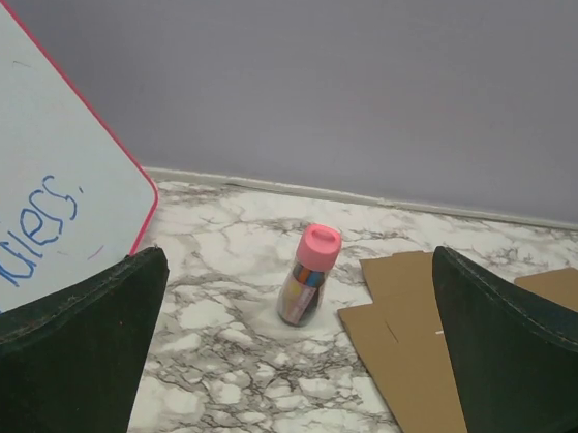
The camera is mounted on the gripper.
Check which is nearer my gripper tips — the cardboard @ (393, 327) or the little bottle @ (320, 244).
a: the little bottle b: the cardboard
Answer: a
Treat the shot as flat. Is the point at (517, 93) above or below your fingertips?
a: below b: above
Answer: b
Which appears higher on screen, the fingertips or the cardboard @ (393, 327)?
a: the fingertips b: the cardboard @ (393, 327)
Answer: a
